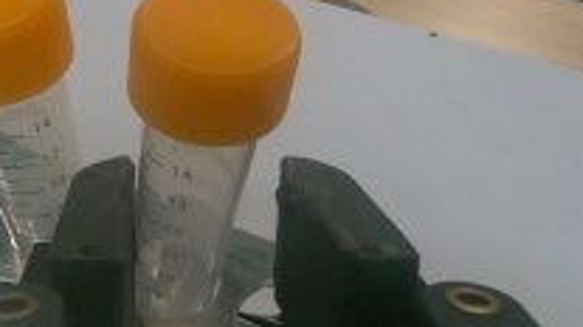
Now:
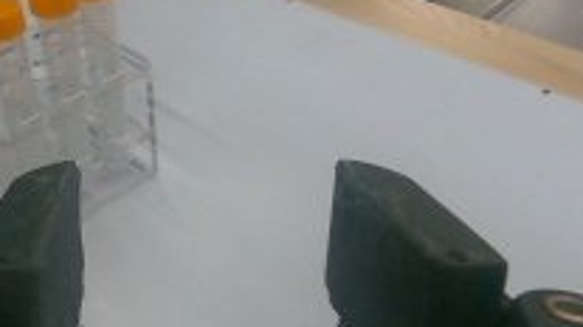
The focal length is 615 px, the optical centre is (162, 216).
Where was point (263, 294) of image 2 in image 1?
out of view
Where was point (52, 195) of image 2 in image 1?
on the gripper
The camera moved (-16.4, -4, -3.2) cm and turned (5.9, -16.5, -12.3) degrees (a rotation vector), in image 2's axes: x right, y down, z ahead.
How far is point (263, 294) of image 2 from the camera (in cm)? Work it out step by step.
Same point in image 1: out of view, so can't triangulate
Depth by eye ≈ 28.5 cm
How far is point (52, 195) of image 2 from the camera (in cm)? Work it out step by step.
Same point in image 1: it moves with the camera, so can't triangulate
Depth by eye ≈ 9.3 cm
